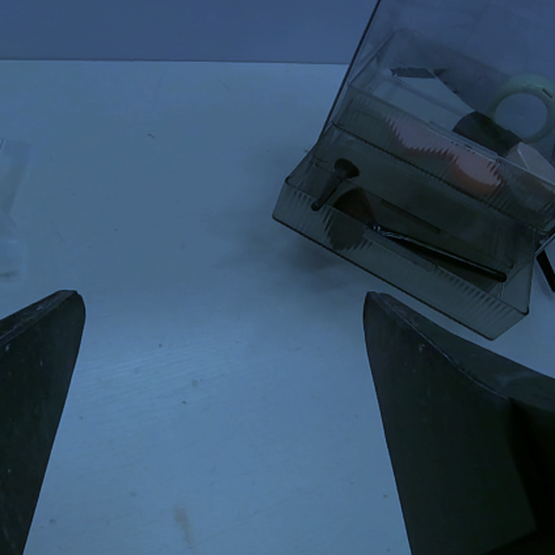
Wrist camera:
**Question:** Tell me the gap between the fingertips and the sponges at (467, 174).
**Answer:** From the end effector fingertips to the sponges at (467, 174) it is 0.438 meters.

